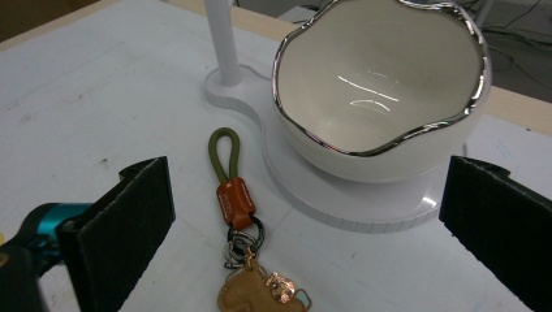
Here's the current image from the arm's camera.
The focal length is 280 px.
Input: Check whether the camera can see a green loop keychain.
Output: Yes.
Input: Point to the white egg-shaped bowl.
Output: (384, 91)
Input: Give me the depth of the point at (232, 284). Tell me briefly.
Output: Maybe 7.0 inches.
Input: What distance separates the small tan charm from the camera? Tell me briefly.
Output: 6.9 inches.
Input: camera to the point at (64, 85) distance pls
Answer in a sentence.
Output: It's about 13.2 inches away.
